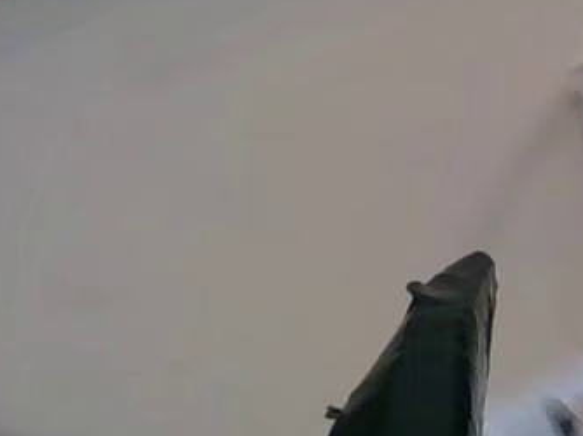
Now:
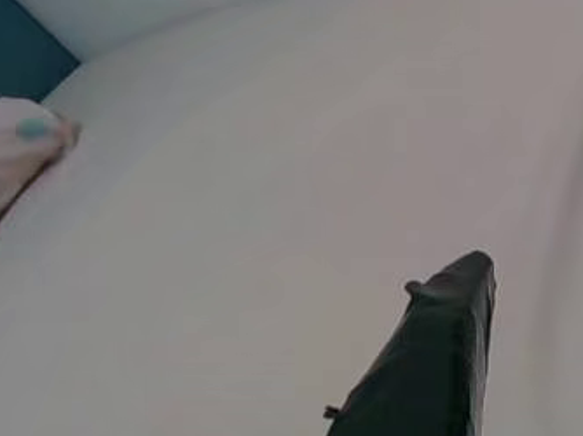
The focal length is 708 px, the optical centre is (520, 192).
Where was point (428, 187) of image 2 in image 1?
[378, 146]
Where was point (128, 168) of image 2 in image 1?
[72, 24]
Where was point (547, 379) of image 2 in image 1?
hidden
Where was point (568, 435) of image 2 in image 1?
hidden
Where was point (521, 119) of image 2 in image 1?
[473, 114]
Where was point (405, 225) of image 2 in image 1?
[350, 173]
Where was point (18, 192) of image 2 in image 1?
out of view
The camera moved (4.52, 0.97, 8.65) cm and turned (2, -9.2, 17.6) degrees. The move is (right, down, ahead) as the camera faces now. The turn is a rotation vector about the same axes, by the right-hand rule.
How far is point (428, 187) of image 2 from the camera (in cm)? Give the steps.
Match in image 1: (378, 146)
Lens distortion: small
Without the rotation = (378, 146) rotated by (-2, 9.2, -17.6) degrees = (489, 198)
Shift in x = 489 − 428 = 61 px
Pixels from centre = 489 − 520 = -31 px
Depth = (focal length × move right − pixels from centre × move ahead) ÷ shift = (708 × 4.52 − (-31) × 8.65) ÷ 61 = (3200.16 − (-268.15)) ÷ 61 = 3468.31 ÷ 61 = 56.9 cm
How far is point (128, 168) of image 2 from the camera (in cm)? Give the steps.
Match in image 1: (72, 24)
Lens distortion: small
Without the rotation = (72, 24) rotated by (-2, 9.2, -17.6) degrees = (195, 176)
Shift in x = 195 − 128 = 67 px
Pixels from centre = 195 − 520 = -325 px
Depth = (focal length × move right − pixels from centre × move ahead) ÷ shift = (708 × 4.52 − (-325) × 8.65) ÷ 67 = (3200.16 − (-2811.25)) ÷ 67 = 6011.41 ÷ 67 = 89.7 cm
